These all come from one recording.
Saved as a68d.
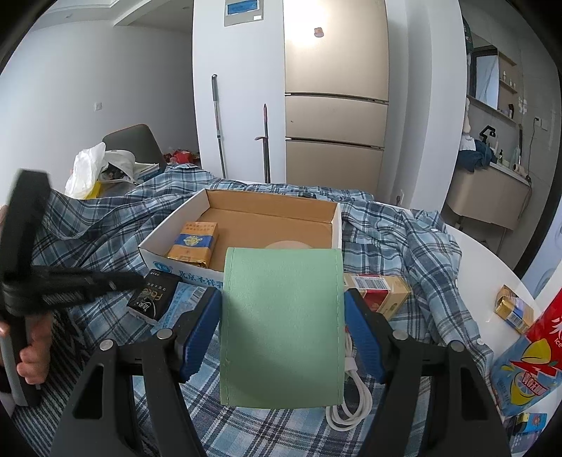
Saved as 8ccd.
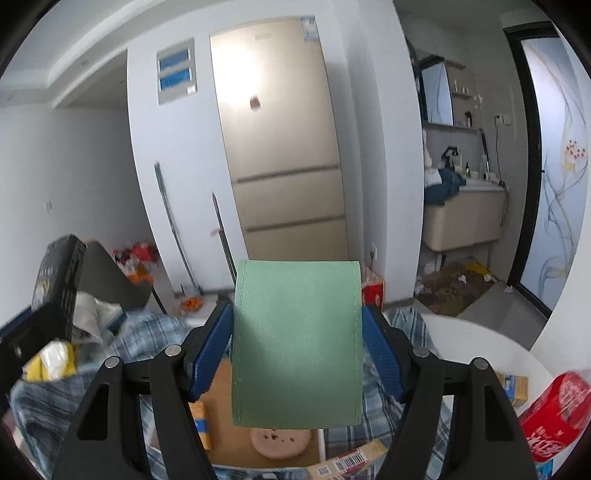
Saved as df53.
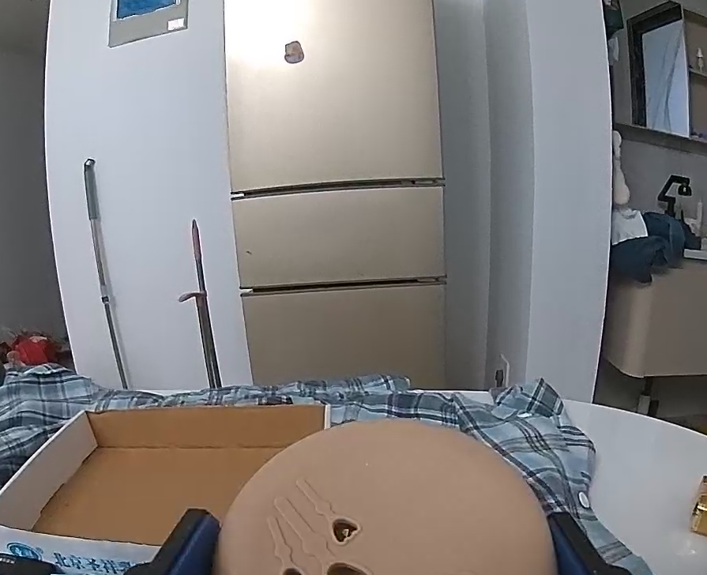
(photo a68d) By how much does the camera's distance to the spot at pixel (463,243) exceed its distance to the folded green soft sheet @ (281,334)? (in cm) 20.4 cm
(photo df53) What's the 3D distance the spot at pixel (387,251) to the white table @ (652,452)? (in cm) 88.8 cm
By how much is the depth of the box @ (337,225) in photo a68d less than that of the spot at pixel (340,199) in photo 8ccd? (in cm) 76.6 cm
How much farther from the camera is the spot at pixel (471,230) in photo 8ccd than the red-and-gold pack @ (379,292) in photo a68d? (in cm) 102.0 cm
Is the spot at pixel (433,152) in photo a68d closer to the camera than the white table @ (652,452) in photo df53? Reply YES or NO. NO
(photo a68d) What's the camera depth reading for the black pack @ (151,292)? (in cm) 20.1 cm
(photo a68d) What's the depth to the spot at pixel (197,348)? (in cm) 7.3 cm
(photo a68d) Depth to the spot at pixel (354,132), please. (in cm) 94.9 cm
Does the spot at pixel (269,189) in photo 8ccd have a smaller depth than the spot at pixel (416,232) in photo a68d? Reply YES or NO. NO
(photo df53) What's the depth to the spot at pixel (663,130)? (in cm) 153.0 cm
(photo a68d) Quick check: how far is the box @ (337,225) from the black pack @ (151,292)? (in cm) 24.5 cm
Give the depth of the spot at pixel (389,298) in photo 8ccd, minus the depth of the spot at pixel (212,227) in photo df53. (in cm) -29.8 cm
